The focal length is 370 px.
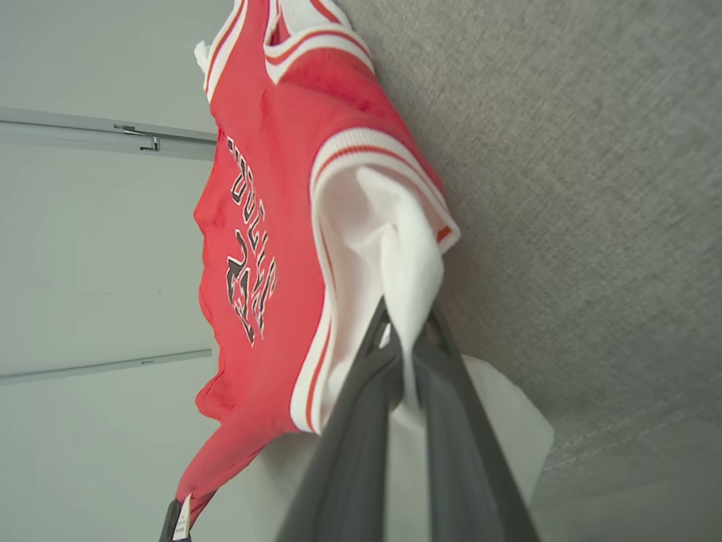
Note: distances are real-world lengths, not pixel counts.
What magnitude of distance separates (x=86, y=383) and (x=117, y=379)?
0.258ft

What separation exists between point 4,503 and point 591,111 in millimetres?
1372

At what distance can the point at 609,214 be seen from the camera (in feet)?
0.319

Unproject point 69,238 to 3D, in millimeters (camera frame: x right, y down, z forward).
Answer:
(-602, -68, 803)

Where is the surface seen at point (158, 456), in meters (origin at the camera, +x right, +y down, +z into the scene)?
(-0.594, 0.547, 1.126)

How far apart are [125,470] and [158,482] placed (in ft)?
0.306

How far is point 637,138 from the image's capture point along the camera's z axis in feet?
0.287

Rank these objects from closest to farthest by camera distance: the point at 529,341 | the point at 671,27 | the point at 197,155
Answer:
1. the point at 671,27
2. the point at 529,341
3. the point at 197,155

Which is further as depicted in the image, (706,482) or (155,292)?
(155,292)

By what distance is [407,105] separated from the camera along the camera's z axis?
5.55 inches

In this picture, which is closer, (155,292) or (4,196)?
(4,196)

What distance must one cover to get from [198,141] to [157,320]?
0.596 meters

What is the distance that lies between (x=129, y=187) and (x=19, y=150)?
17.5 cm

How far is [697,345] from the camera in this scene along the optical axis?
0.300 ft

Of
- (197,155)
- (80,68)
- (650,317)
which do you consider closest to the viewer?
(650,317)

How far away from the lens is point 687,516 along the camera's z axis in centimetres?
10.7

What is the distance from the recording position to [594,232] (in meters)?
0.102

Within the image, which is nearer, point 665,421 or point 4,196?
point 665,421

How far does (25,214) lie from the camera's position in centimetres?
72.7

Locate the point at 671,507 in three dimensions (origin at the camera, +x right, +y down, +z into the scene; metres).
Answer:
(0.104, 0.079, 0.111)

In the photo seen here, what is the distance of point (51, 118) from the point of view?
24.75 inches

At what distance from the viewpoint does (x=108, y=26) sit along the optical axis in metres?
0.571

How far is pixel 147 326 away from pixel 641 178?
125.3cm
